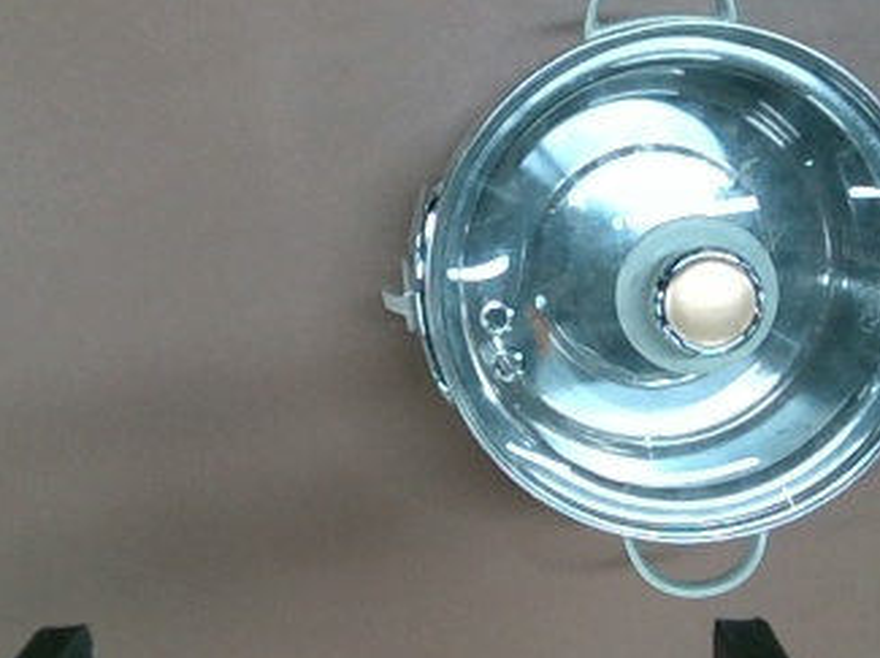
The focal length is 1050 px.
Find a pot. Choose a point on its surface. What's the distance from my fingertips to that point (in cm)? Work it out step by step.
Where the fingertips would meet: at (406, 640), depth: about 16.4 cm
Pot: at (675, 293), depth: about 42.7 cm
Forward = object depth - fingertip depth = 42.7 - 16.4 = 26.3 cm
Right of the fingertips: about 9.2 cm
Down from the fingertips: about -4.6 cm
Total distance = sqrt(forward^2 + right^2 + down^2) = sqrt(26.3^2 + 9.2^2 + (-4.6)^2) = 28.2 cm
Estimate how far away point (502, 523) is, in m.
0.619
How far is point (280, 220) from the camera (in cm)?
60.7
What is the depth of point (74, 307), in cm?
61.3
